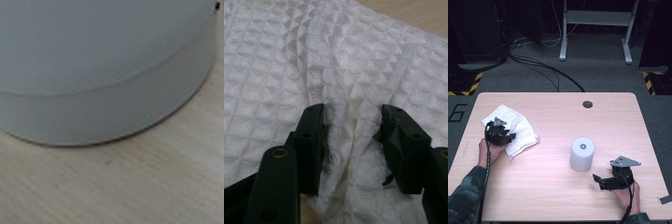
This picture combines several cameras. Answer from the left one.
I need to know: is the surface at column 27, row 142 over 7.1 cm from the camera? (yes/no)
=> Yes
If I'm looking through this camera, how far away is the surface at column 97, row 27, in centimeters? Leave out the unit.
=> 11.3
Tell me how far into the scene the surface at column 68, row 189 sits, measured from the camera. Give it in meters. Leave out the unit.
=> 0.134
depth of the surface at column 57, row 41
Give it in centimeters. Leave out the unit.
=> 11.5
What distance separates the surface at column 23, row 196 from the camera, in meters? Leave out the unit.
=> 0.135
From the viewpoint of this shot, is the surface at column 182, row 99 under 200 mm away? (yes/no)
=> Yes
